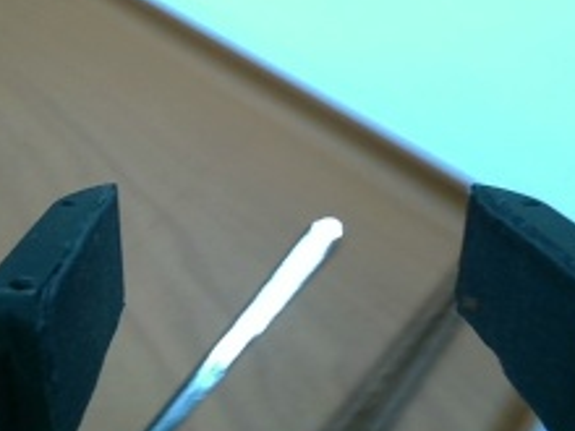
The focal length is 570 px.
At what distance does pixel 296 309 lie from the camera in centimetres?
18.8

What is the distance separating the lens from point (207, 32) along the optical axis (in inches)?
9.37

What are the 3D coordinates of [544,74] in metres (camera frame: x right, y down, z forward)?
(0.108, -0.060, 0.245)

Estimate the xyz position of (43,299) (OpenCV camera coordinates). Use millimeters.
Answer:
(-30, 10, 67)

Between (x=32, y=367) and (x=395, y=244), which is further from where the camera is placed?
(x=395, y=244)

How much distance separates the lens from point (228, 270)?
194 millimetres

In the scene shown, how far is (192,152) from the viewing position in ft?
0.719

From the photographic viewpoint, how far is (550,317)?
0.081m

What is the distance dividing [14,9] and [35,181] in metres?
0.107

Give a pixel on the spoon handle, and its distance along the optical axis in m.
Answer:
[239,333], 0.183 m

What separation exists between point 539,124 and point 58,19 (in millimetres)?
217

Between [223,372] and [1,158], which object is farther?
[1,158]

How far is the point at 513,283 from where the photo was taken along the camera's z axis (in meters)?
0.088

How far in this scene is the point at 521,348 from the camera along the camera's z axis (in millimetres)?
88

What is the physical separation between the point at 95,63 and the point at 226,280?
0.398ft

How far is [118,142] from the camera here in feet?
0.725

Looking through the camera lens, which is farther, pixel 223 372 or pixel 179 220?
pixel 179 220
